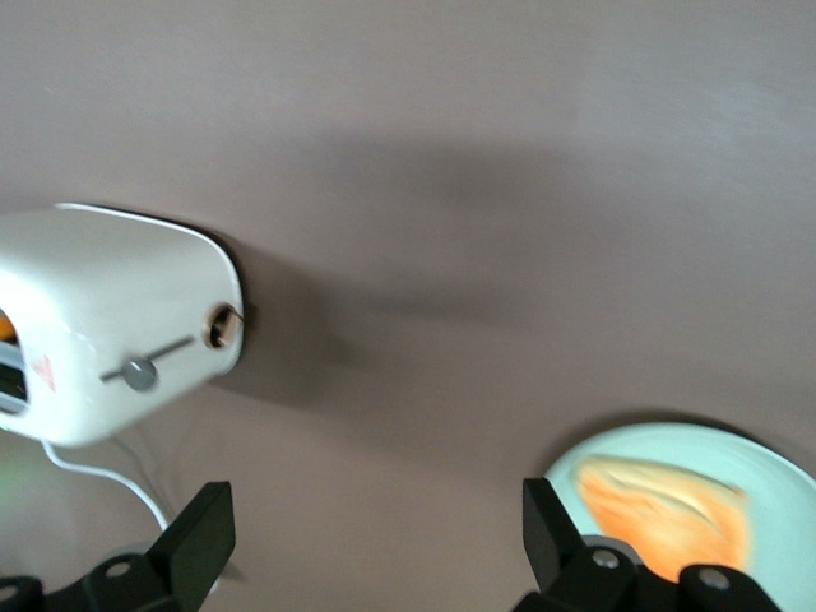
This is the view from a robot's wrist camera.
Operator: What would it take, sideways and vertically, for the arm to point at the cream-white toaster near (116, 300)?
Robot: left 18.5 cm, then up 3.6 cm
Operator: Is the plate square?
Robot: No, it's round.
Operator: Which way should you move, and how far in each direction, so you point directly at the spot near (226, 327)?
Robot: left 14.5 cm, then up 0.5 cm
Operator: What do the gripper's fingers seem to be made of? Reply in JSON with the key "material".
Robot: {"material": "plastic"}
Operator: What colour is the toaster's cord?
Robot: The toaster's cord is white.
